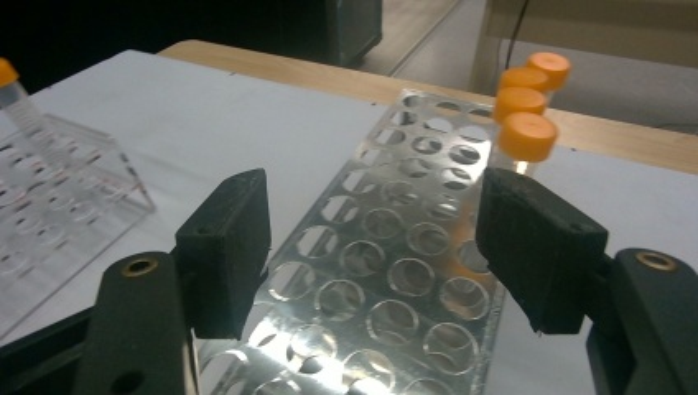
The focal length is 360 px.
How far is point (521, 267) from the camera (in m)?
0.084
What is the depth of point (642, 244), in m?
0.253
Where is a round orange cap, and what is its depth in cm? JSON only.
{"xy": [517, 99], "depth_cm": 15.6}
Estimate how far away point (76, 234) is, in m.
0.244
